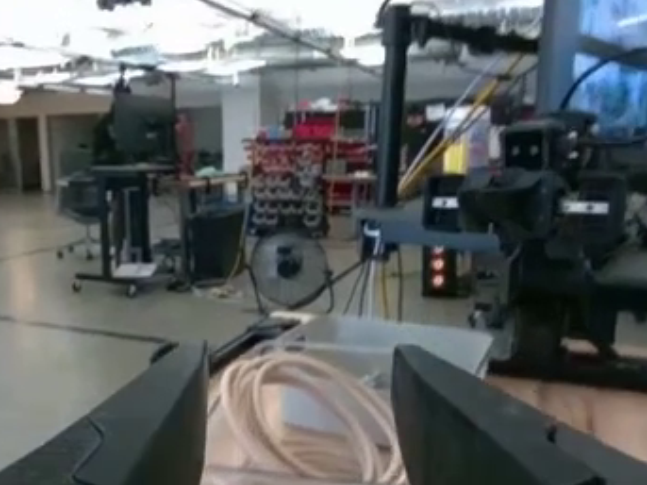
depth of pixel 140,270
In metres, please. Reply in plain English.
Looking through the camera, pixel 140,270 is about 3.851 metres away.
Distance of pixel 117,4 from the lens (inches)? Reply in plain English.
The distance between the lens and pixel 117,4 is 190.9 inches.
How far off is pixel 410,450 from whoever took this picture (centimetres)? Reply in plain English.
Measured from the camera, pixel 410,450 is 9.7 centimetres away.
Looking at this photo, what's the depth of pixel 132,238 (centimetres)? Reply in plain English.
The camera sees pixel 132,238 at a depth of 378.8 centimetres.
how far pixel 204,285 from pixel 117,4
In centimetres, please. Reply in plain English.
The segment joining pixel 204,285 and pixel 117,4 has a length of 254.7 centimetres.
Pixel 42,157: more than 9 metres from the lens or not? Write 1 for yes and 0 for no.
0
